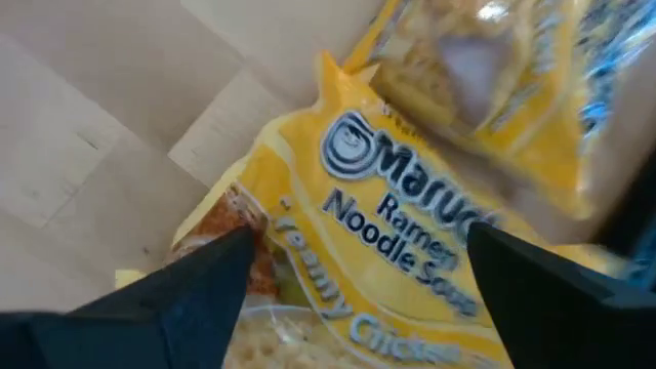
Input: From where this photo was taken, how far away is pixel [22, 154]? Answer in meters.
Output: 0.112 meters
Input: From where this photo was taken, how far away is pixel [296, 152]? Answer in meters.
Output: 0.101 meters
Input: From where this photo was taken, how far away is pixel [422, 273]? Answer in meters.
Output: 0.108 meters
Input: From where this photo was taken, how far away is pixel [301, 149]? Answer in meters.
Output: 0.101 meters
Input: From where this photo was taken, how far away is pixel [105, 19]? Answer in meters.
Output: 0.114 meters
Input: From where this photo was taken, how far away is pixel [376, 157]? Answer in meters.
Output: 0.103 meters
